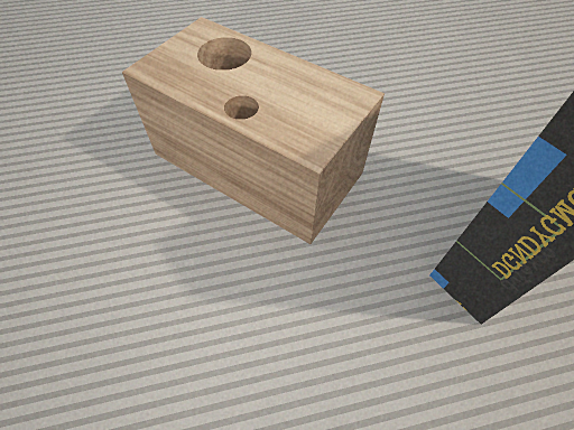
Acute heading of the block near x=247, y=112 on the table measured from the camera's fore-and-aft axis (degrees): 57 deg
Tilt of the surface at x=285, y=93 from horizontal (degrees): 0 deg
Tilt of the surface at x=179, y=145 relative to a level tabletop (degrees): 90 deg
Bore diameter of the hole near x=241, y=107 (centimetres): 2 cm
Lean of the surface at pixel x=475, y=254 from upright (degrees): 0 deg
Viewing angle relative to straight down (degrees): 33 deg
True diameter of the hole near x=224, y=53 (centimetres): 4 cm
